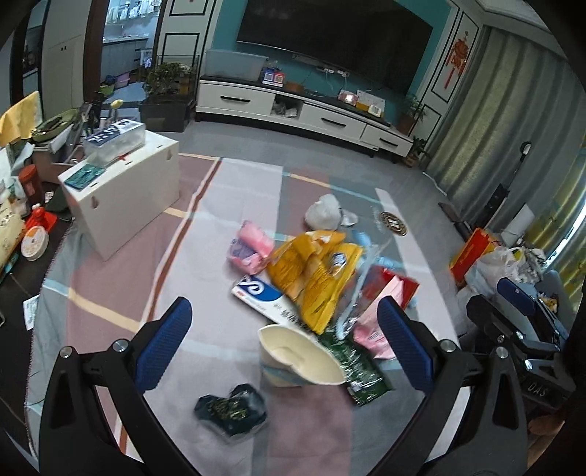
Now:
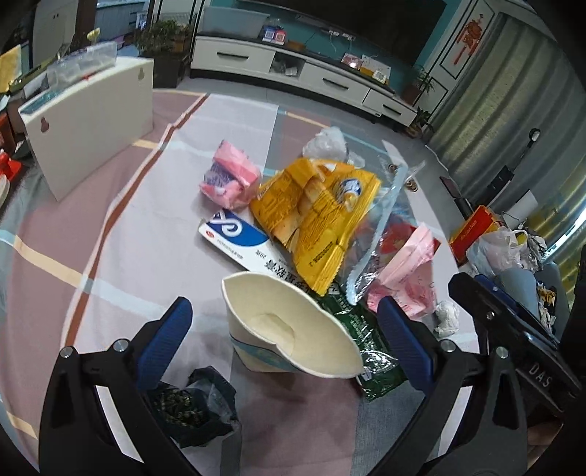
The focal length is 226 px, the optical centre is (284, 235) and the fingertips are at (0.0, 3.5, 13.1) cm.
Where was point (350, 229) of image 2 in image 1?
[339, 289]
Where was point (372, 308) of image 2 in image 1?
[357, 340]
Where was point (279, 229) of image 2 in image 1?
[290, 289]
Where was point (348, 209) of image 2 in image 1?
[336, 278]
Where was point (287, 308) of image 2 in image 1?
[297, 344]
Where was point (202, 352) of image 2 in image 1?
[239, 375]
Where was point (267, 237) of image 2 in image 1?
[282, 293]
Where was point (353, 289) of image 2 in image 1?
[341, 328]
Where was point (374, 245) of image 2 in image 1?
[355, 298]
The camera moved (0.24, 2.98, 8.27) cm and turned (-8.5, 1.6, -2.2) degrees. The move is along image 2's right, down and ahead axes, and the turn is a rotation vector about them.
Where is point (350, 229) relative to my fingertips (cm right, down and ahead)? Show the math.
In image 1: (339, 289)
Lens distortion: too large to triangulate
Depth by eye ≈ 15.1 cm
Right of the camera = (x - centre x) * depth / focal length = (350 - 284) * 15.1 / 226 = 4.4 cm
Down from the camera = (y - centre y) * depth / focal length = (229 - 235) * 15.1 / 226 = -0.4 cm
Offset = (right, down, depth) - fingertips = (4.4, -0.4, 15.1) - (0.0, 3.5, 13.1) = (4.4, -3.9, 2.0) cm
Would closing now pinch that exact spot? no
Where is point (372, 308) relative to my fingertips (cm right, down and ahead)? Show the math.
In image 1: (357, 340)
Lens distortion: too large to triangulate
Depth by eye ≈ 17.3 cm
Right of the camera ≈ 7.4 cm
Down from the camera ≈ 6.2 cm
Offset = (right, down, depth) - fingertips = (7.4, 6.2, 17.3) - (0.0, 3.5, 13.1) = (7.4, 2.7, 4.2) cm
Would closing now pinch that exact spot? no
